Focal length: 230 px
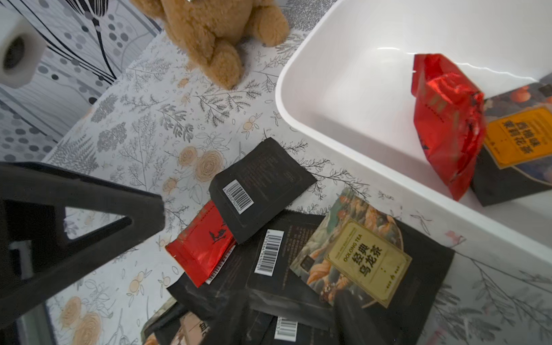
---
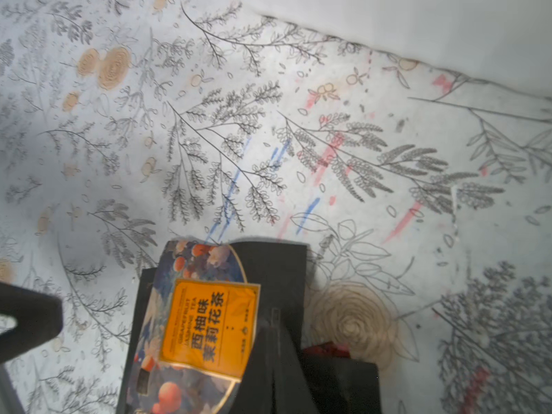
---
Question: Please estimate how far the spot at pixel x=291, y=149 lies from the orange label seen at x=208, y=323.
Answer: 0.096 metres

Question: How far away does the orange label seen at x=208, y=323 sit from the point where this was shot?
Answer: 0.111 metres

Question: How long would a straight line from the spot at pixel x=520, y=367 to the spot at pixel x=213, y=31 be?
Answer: 0.240 metres

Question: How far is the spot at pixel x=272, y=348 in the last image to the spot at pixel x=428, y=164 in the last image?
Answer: 0.101 metres

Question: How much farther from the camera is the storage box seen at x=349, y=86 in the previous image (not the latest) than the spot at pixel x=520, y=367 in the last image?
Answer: 0.152 metres

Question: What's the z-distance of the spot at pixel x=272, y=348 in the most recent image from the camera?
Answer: 0.080 metres

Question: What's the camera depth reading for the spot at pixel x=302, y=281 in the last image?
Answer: 0.111 metres

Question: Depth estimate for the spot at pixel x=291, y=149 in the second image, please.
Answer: 0.134 metres

